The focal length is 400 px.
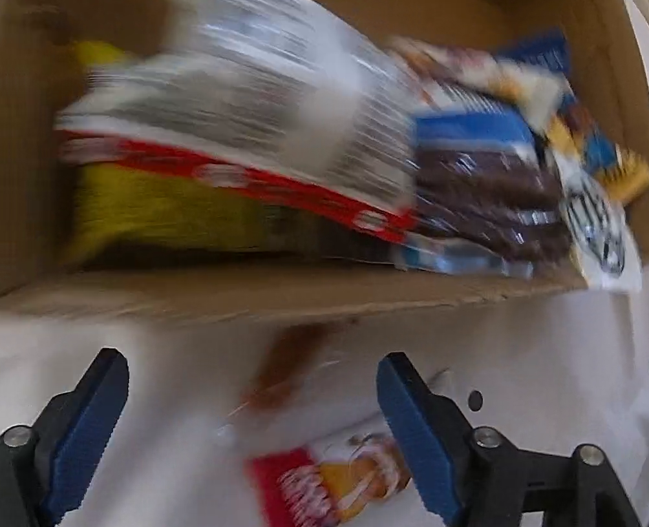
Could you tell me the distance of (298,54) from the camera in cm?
8.3

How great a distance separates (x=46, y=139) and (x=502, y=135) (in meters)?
0.180

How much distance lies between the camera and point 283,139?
90 millimetres

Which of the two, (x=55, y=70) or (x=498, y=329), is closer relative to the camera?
(x=55, y=70)

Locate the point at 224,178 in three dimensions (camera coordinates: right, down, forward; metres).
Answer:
(-0.024, -0.020, 0.092)

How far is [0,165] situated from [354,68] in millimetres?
92

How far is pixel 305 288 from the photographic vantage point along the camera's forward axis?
0.352 feet

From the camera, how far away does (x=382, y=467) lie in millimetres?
143

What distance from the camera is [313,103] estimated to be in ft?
0.285

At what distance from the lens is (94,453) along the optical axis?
0.240ft

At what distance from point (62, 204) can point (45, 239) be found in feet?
0.069

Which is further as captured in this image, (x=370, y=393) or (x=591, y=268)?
(x=370, y=393)

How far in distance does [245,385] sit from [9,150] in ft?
0.390

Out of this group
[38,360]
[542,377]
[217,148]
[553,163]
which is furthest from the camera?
[542,377]

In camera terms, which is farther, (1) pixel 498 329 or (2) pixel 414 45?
(1) pixel 498 329

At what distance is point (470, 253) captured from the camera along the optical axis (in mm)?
132

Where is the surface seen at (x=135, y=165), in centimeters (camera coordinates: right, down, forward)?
(-4.2, -2.2, 8.0)

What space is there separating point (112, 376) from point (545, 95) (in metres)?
0.213

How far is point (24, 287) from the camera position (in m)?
0.079

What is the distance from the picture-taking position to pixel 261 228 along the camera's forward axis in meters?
0.149

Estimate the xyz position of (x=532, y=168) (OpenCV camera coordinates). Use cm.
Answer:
(8.8, -3.8, 14.7)

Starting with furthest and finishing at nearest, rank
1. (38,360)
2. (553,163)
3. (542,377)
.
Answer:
(542,377), (553,163), (38,360)

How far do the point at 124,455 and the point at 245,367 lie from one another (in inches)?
2.38
